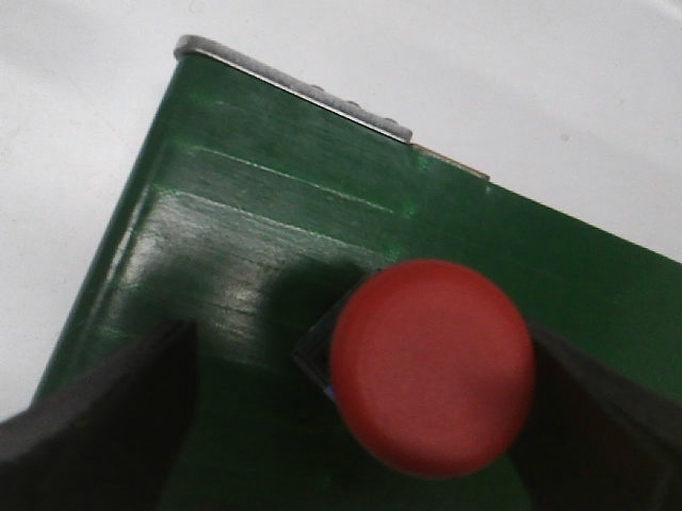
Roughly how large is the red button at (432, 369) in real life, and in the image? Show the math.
Physical size ≈ 4.0 cm
Opposite edges: (432, 260), (432, 476)
Size in the image = 476 - 260 = 216 px
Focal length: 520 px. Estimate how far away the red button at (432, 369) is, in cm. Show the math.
Depth = focal length * physical size / size in the image = 520 * 4.0 / 216 = 9.6 cm
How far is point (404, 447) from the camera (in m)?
0.098
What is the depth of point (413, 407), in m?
0.099
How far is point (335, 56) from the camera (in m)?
0.250
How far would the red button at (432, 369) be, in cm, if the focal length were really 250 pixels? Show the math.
Depth = focal length * physical size / size in the image = 250 * 4.0 / 216 = 4.6 cm
